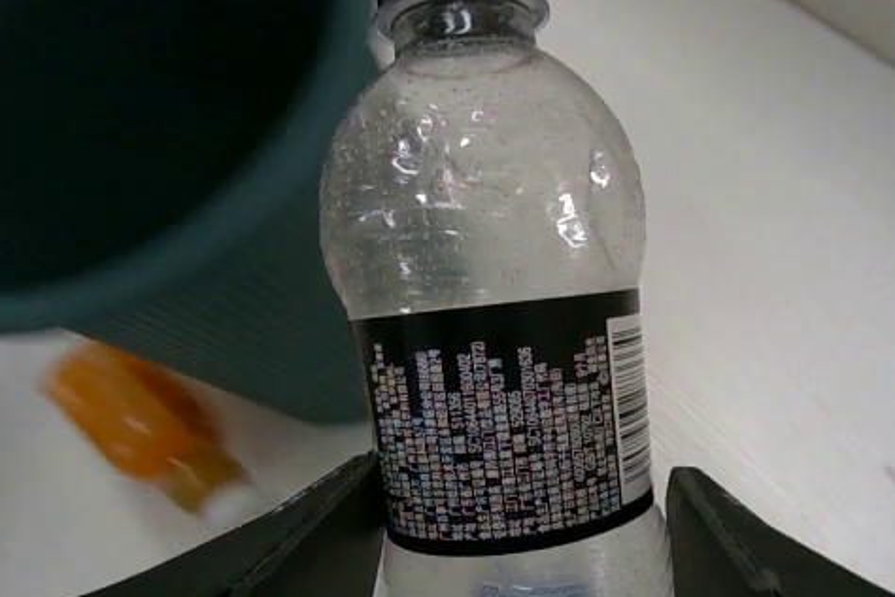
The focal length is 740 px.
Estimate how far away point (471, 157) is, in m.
0.117
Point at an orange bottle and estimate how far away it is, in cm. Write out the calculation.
Location: (133, 409)
Opposite edges: (123, 472), (195, 400)
Span in pixels = √((195 − 123)² + (472 − 400)²) = 102 px
Actual span ≈ 6.2 cm
Distance = focal length × actual span / span in pixels = 740 × 6.2 / 102 = 45.0 cm
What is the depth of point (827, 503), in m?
0.418
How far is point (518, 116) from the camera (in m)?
0.119
